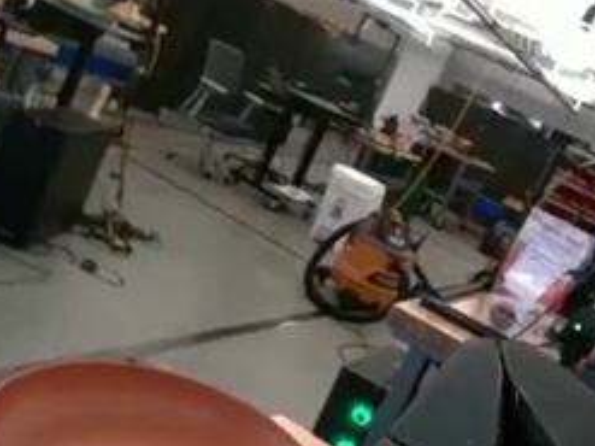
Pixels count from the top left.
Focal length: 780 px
Compute the depth of pixel (42, 442) in camera coordinates. Report lengths in meters. 0.46 m
How far away from the viewer does pixel (51, 210) sit (meters)? 3.76 m
how much deeper in the frame is pixel (352, 218) than pixel (413, 372)
Report lengths in meters. 3.49 m
From the camera's point of view, is pixel (167, 227) more than 2 m away? Answer yes or no. yes
Is the camera closer to pixel (292, 256) than to pixel (189, 345)? Answer yes or no. no
